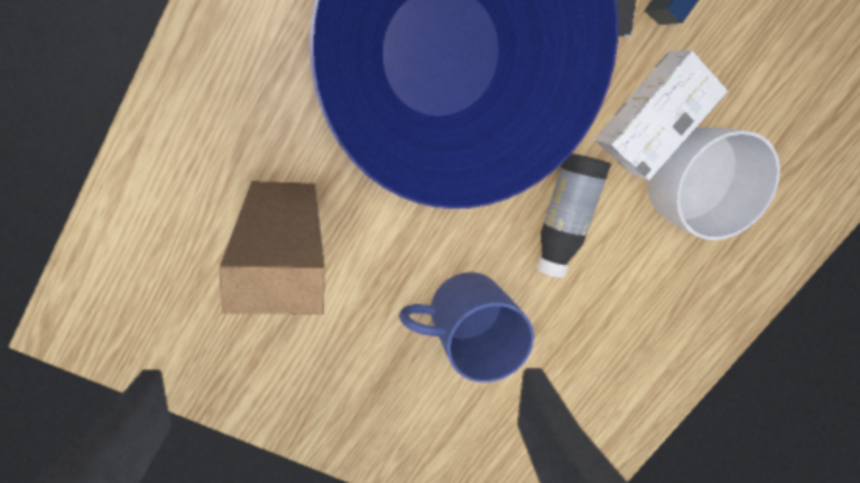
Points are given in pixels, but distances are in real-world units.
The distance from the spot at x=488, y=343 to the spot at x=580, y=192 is 18.3cm.
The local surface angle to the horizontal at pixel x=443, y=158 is 53 deg.
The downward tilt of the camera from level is 68 deg.
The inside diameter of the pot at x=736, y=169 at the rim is 10.0cm.
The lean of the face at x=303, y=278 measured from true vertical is 89 deg.
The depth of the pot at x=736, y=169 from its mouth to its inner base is 5.3cm.
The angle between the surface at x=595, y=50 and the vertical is 28 deg.
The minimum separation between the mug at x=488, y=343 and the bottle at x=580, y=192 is 4.1cm.
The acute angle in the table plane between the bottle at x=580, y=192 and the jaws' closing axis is 78 deg.
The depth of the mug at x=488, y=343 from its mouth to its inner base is 8.4cm.
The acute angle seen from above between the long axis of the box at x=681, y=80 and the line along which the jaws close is 52 deg.
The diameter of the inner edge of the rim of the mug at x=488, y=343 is 8.0cm.
